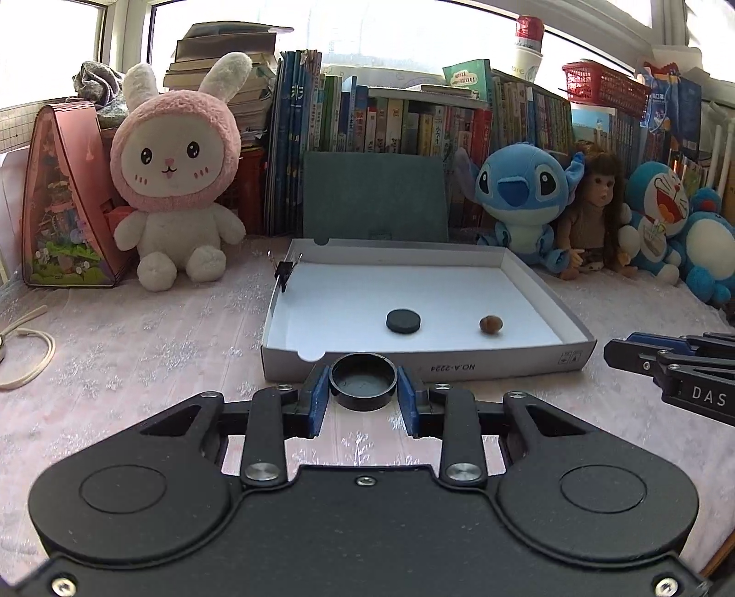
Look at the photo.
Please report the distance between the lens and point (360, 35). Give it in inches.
around 24.7 inches
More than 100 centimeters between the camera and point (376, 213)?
no
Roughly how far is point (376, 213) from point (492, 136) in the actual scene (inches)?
around 11.2 inches
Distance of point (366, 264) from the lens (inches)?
around 17.7 inches
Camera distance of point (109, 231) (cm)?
around 34.8 centimeters
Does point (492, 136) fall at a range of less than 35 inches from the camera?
yes
